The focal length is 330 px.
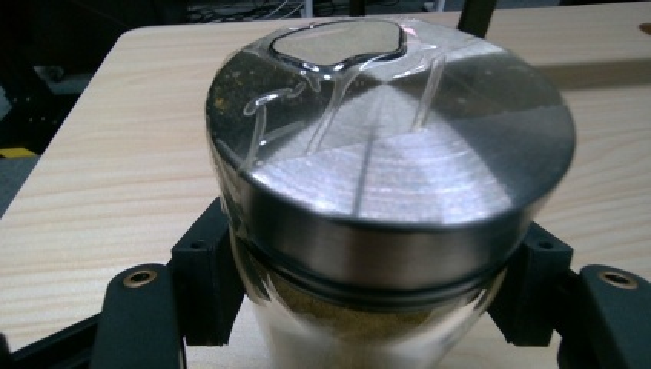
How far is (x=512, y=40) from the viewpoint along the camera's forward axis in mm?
289

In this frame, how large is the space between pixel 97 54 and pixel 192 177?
1398 millimetres

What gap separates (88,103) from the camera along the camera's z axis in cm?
21.5

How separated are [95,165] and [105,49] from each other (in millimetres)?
1355

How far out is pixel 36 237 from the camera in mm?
142

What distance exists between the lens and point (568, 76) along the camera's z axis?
0.24m

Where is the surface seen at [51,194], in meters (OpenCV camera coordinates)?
(-0.132, 0.005, 0.159)

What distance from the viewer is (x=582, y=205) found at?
157 mm

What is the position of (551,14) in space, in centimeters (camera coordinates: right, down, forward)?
(22.9, -17.2, 33.5)

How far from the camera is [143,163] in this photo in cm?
17.6

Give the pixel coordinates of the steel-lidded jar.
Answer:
[384,154]

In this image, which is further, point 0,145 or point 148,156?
point 0,145

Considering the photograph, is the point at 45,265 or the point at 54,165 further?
the point at 54,165

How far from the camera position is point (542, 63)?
0.26 metres

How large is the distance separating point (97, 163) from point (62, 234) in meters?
0.05

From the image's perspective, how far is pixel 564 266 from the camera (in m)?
0.07

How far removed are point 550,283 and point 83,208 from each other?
0.594 ft
